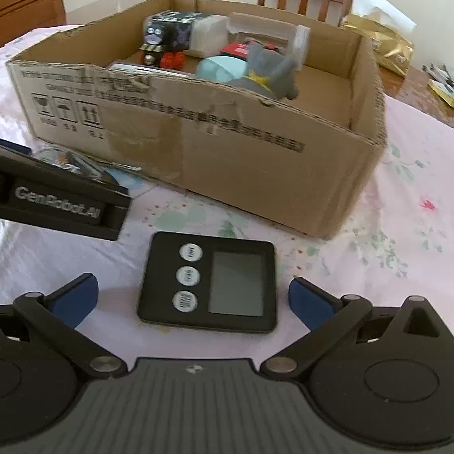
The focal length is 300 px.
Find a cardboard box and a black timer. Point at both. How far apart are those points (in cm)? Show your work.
Cardboard box: pixel (295, 163), depth ≈ 13.1 cm
Black timer: pixel (200, 282), depth ≈ 14.6 cm
Difference in the image plane ≈ 7.2 cm
Depth difference = 14.6 - 13.1 = 1.5 cm
Distance = √(difference in the image plane² + depth difference²) = √(7.2² + 1.5²) = 7.4 cm
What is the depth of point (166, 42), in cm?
23.5
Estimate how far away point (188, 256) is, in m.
0.154
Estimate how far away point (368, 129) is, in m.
0.136
